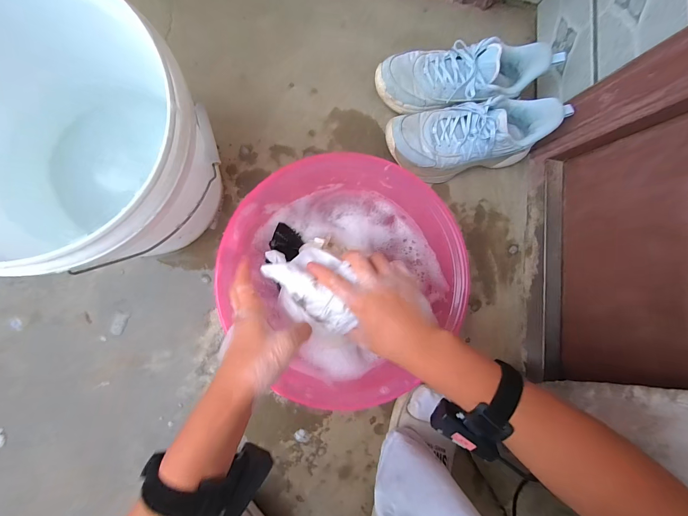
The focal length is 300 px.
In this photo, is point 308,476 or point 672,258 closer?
point 672,258

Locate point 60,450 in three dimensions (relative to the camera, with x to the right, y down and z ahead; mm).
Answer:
(-420, 285, 446)

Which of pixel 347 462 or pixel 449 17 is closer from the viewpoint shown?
pixel 347 462

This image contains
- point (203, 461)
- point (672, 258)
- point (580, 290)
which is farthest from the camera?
point (580, 290)

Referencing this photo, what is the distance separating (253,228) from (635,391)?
516 mm

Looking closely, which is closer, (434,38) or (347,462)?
(347,462)

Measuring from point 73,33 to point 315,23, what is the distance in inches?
13.97

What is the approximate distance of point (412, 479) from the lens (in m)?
0.374

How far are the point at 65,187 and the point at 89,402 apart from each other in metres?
0.318

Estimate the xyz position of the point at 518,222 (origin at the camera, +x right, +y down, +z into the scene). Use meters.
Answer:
(0.343, -0.070, 0.594)

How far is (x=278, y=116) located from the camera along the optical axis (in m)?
0.522

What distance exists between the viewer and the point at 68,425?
1.467ft

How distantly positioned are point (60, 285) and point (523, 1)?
96.2cm

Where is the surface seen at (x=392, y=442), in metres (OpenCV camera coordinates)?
(0.072, 0.274, 0.449)

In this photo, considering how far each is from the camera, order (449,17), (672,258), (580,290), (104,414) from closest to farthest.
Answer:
1. (672,258)
2. (104,414)
3. (580,290)
4. (449,17)

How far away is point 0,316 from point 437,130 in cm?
72.9

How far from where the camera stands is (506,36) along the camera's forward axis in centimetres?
60.5

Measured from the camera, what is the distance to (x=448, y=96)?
0.503 metres

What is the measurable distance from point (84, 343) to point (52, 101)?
13.32 inches

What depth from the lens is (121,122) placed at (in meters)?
0.454

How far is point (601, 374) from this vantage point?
1.616 ft

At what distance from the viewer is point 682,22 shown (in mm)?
363

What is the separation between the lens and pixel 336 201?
0.484 metres
